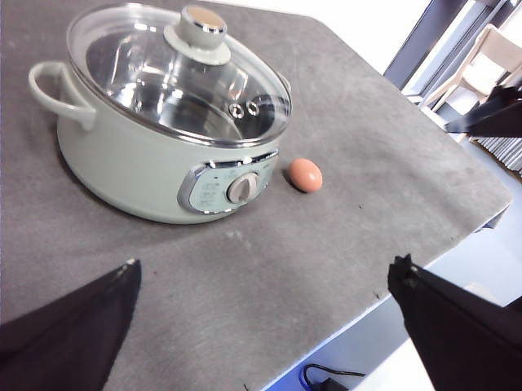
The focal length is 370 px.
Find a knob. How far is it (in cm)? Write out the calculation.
Position in the image: (241, 191)
Edge pixels: (227, 197), (258, 181)
Size in the image = √((258 − 227)² + (197 − 181)²) = 35 px
Real size ≈ 3.8 cm
Distance from the camera = focal length × real size / size in the image = 370 × 3.8 / 35 = 40.2 cm
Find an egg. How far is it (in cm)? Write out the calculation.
Position in the image: (305, 174)
Edge pixels: (292, 161), (319, 188)
Size in the image = √((319 − 292)² + (188 − 161)²) = 38 px
Real size ≈ 5.8 cm
Distance from the camera = focal length × real size / size in the image = 370 × 5.8 / 38 = 56.5 cm
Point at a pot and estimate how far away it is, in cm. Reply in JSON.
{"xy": [167, 146], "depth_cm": 32.5}
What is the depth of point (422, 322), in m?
0.111
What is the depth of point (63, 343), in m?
0.088
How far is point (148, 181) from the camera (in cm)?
35.4
